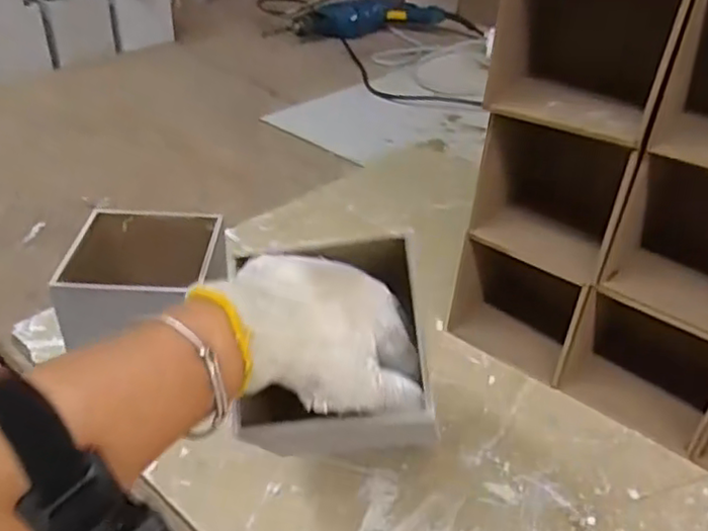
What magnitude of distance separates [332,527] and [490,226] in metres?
0.271

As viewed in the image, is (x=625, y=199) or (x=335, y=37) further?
(x=335, y=37)

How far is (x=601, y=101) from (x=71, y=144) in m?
0.735

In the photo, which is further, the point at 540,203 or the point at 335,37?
the point at 335,37

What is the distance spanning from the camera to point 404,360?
1.273 feet

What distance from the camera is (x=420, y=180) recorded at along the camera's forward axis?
2.858 feet

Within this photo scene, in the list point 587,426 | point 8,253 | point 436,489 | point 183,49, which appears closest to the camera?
point 436,489

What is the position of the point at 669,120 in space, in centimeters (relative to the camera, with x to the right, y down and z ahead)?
(20.5, -9.4, 44.7)

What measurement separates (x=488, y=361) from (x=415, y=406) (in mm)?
255

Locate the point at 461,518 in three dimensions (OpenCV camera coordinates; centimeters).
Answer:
(7.5, 17.7, 46.2)

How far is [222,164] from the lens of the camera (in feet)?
3.018

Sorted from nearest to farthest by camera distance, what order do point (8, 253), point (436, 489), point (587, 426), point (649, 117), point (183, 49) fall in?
point (649, 117) → point (436, 489) → point (587, 426) → point (8, 253) → point (183, 49)

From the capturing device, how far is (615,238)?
488 millimetres

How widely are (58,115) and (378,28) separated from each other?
0.732 meters

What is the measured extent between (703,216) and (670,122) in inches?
3.61

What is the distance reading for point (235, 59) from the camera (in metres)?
1.259

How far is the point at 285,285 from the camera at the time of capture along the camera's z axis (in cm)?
34.9

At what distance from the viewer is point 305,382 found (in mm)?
335

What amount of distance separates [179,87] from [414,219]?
0.541 meters

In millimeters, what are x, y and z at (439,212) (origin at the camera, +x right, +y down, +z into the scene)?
(100, -61, 793)

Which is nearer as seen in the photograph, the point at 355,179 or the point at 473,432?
the point at 473,432

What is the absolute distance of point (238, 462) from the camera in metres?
0.490

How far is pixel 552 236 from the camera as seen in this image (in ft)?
1.802
